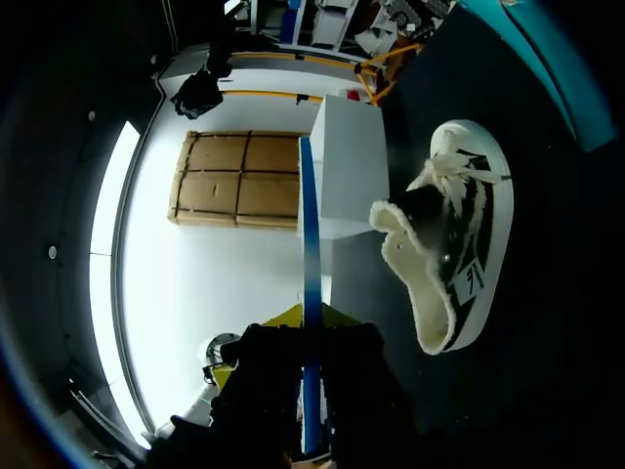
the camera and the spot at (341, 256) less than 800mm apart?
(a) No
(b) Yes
b
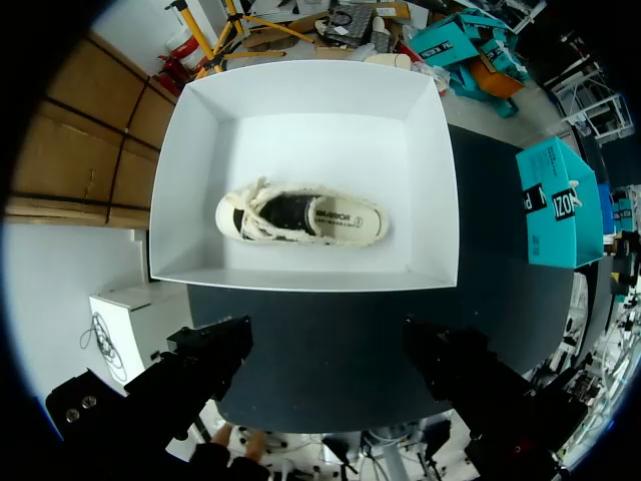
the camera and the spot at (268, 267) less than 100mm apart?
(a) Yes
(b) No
b
